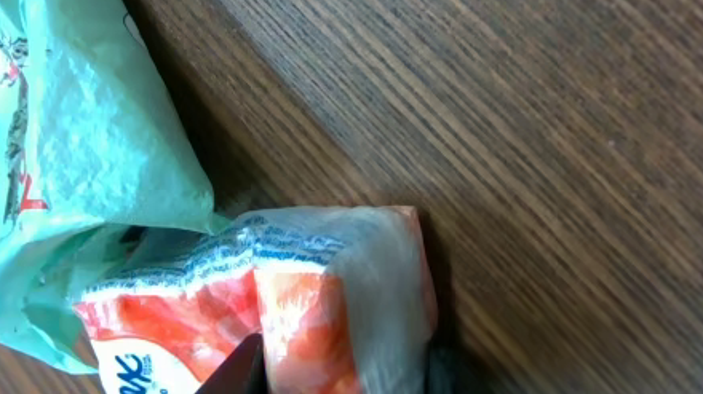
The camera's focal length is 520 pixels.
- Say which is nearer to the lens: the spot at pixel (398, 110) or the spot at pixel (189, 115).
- The spot at pixel (398, 110).
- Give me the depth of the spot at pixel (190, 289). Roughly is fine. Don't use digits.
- Three inches.
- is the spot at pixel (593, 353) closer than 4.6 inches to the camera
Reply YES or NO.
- YES.
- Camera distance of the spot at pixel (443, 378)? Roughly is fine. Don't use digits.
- Three inches.
